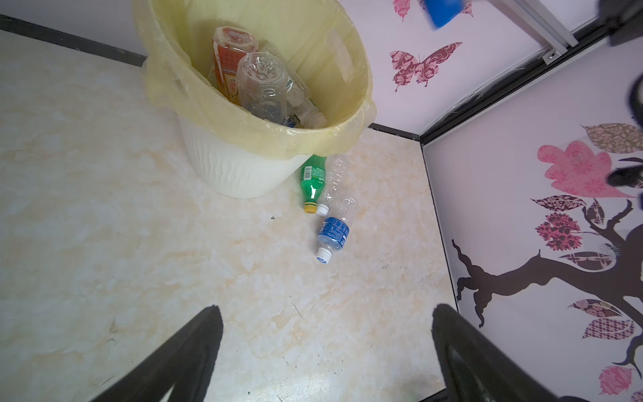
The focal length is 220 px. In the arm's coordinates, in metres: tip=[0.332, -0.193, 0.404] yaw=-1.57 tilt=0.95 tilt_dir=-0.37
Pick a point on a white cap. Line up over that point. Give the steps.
White cap: at (325, 254)
Where the gripper would land: (227, 299)
Gap right in the image ≈ 0.182 m
Gap up in the image ≈ 0.080 m
Image right, in the arm's axes = (cos(yaw), sin(yaw)) = (cos(-1.57), sin(-1.57)) = (0.001, -1.000)
Image up, in the arm's axes = (-sin(yaw), cos(yaw)) = (1.000, 0.001)
Move = gap right × image right + gap up × image up = 0.182 × (0.001, -1.000) + 0.080 × (1.000, 0.001) = (0.080, -0.182) m
Target = tip + move = (0.332, -0.193) + (0.080, -0.182) = (0.412, -0.375) m
Distance to move = √(0.080² + (-0.182)²) = 0.199 m
Already lined up (within 0.02 m)? 0.199 ≥ 0.02, so no
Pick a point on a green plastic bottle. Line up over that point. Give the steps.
Green plastic bottle: at (313, 169)
Where the gripper would land: (227, 299)
Gap right in the image ≈ 0.143 m
Gap up in the image ≈ 0.255 m
Image right, in the arm's axes = (cos(yaw), sin(yaw)) = (cos(-1.57), sin(-1.57)) = (0.001, -1.000)
Image up, in the arm's axes = (-sin(yaw), cos(yaw)) = (1.000, 0.001)
Move = gap right × image right + gap up × image up = 0.143 × (0.001, -1.000) + 0.255 × (1.000, 0.001) = (0.255, -0.143) m
Target = tip + move = (0.332, -0.193) + (0.255, -0.143) = (0.587, -0.336) m
Distance to move = √(0.255² + (-0.143)²) = 0.292 m
Already lined up (within 0.02 m)? 0.292 ≥ 0.02, so no
